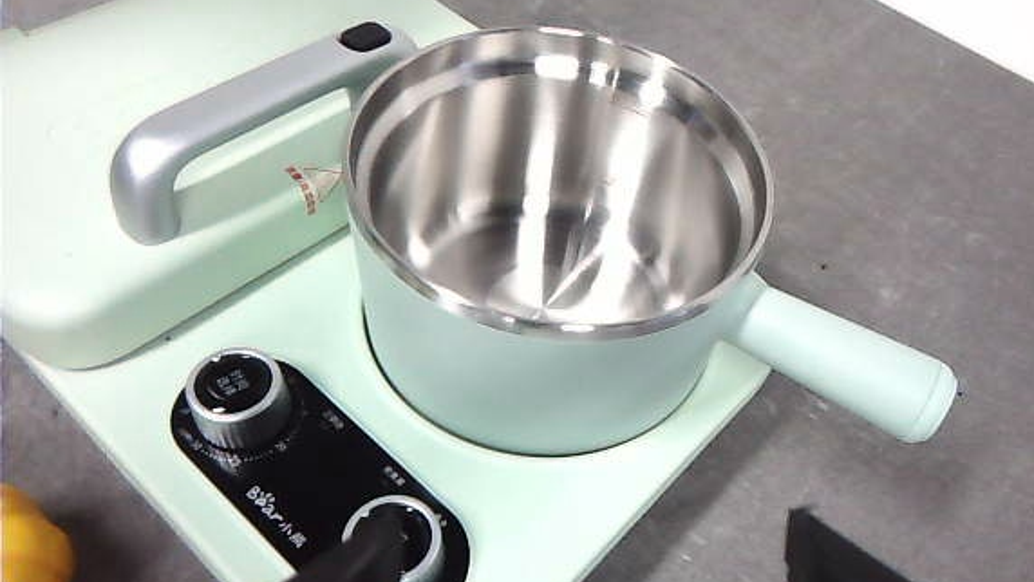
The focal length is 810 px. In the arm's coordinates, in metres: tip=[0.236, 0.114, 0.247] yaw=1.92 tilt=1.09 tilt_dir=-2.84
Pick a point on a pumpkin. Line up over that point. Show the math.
Pumpkin: at (33, 546)
Spot straight below the gripper: below the picture
Gap right in the picture ≈ -0.180 m
Gap up in the picture ≈ 0.075 m
Picture right, in the arm's axes = (cos(yaw), sin(yaw)) = (cos(1.92), sin(1.92)) = (-0.342, 0.940)
Picture up, in the arm's axes = (-sin(yaw), cos(yaw)) = (-0.940, -0.342)
Move = gap right · picture right + gap up · picture up = -0.180 · (-0.342, 0.940) + 0.075 · (-0.940, -0.342) = (-0.009, -0.195) m
Target = tip + move = (0.236, 0.114) + (-0.009, -0.195) = (0.227, -0.081) m
Distance to move = √((-0.009)² + (-0.195)²) = 0.195 m
Already lined up (within 0.02 m)? 0.195 ≥ 0.02, so no
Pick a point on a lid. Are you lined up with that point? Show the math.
Lid: at (91, 293)
Spot straight below the gripper: below the picture
Gap right in the picture ≈ -0.171 m
Gap up in the picture ≈ 0.149 m
Picture right, in the arm's axes = (cos(yaw), sin(yaw)) = (cos(1.92), sin(1.92)) = (-0.342, 0.940)
Picture up, in the arm's axes = (-sin(yaw), cos(yaw)) = (-0.940, -0.342)
Move = gap right · picture right + gap up · picture up = -0.171 · (-0.342, 0.940) + 0.149 · (-0.940, -0.342) = (-0.082, -0.212) m
Target = tip + move = (0.236, 0.114) + (-0.082, -0.212) = (0.154, -0.098) m
Distance to move = √((-0.082)² + (-0.212)²) = 0.227 m
Lined up (within 0.02 m)? 0.227 ≥ 0.02, so no
